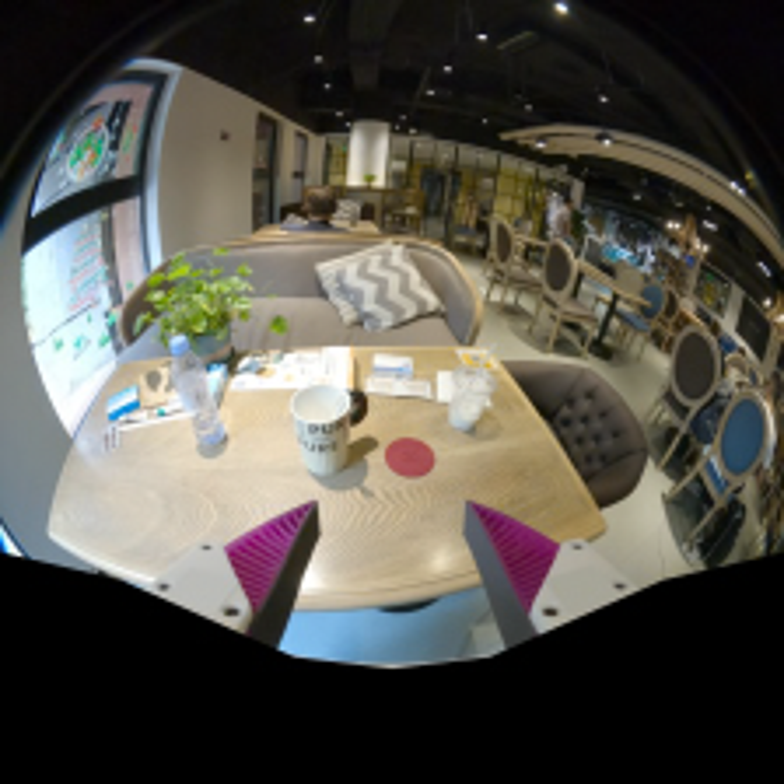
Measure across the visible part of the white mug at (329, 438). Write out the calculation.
True size ≈ 13.9 cm
Edges: (329, 386), (329, 474)
Size in pixels = 474 - 386 = 88 px
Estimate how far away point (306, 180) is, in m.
4.725
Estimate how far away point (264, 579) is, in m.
0.078
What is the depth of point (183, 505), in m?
0.385
